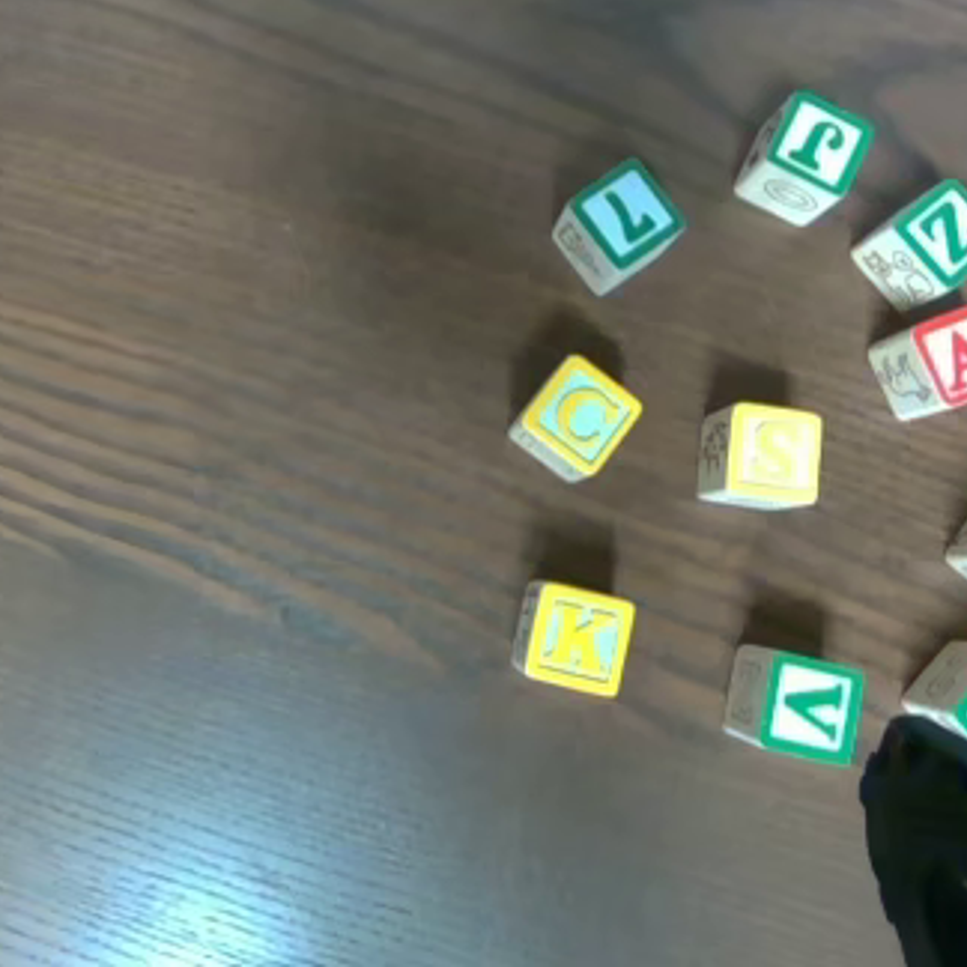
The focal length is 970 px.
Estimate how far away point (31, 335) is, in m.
0.34
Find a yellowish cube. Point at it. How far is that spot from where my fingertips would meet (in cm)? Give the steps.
Where the fingertips would meet: pixel (382, 774), depth ≈ 9.5 cm
Yellowish cube: pixel (574, 425), depth ≈ 31.4 cm
Ahead = object depth - fingertip depth = 31.4 - 9.5 = 21.9 cm
Right of the fingertips ≈ 6.0 cm
Down from the fingertips ≈ -3.6 cm
Straight-line distance = sqrt(ahead^2 + right^2 + down^2) = sqrt(21.9^2 + 6.0^2 + (-3.6)^2) = 23.0 cm
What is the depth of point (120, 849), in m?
0.32
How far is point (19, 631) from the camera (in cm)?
32.9
